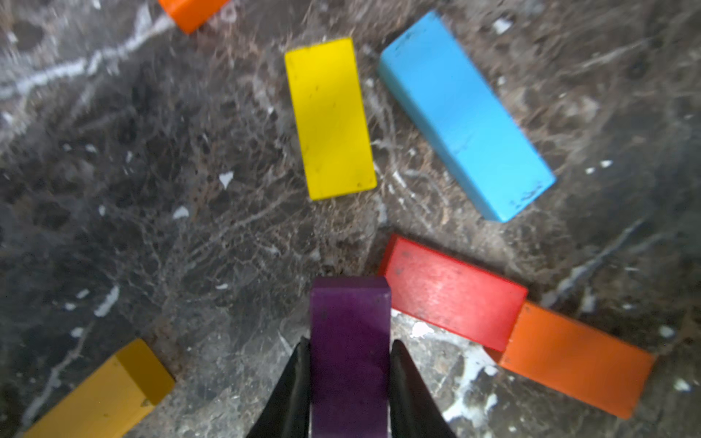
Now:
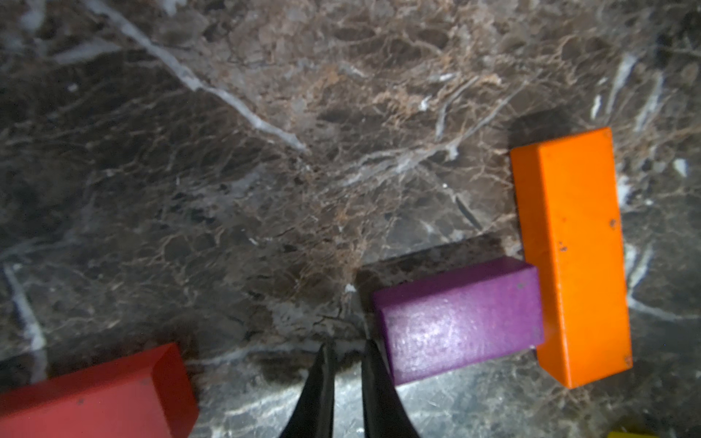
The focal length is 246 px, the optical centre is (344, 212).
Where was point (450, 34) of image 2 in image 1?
out of view
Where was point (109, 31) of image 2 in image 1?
out of view
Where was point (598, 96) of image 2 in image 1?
out of view
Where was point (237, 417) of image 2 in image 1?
out of view
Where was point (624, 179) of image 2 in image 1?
out of view
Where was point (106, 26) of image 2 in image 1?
out of view
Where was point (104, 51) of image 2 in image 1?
out of view
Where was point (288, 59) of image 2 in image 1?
out of view
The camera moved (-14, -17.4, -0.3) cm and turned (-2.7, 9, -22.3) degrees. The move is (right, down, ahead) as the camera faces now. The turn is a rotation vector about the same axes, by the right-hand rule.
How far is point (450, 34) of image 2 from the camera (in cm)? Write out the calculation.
In image 1: out of view, so can't triangulate
Depth ≈ 9.1 cm
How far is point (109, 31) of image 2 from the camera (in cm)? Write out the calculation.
In image 1: out of view, so can't triangulate
Depth ≈ 7.9 cm
